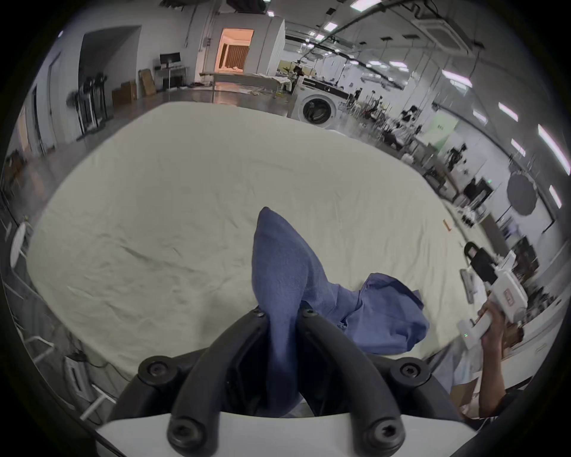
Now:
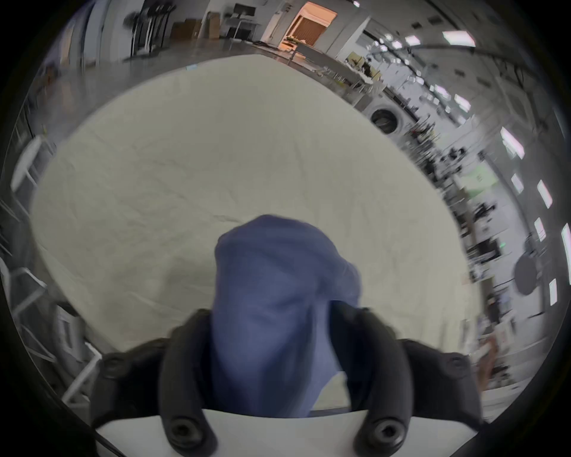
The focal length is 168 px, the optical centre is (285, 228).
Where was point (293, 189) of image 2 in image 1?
[163, 205]
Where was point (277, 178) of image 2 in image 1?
[151, 202]
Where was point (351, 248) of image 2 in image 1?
[221, 236]
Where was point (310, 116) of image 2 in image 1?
[199, 138]
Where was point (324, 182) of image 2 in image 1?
[196, 188]
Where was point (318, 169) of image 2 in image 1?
[192, 180]
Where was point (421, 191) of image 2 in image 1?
[357, 156]
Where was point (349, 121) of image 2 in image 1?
[250, 125]
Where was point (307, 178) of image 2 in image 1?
[178, 191]
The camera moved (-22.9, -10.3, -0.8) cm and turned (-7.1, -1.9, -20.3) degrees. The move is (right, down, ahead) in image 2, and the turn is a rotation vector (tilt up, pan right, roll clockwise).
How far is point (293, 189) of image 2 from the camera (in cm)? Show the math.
Match in image 1: (163, 205)
Lens distortion: too large to triangulate
Depth: about 30.3 cm
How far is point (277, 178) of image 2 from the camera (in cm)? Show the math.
Match in image 1: (151, 202)
Lens distortion: too large to triangulate
Depth: about 29.5 cm
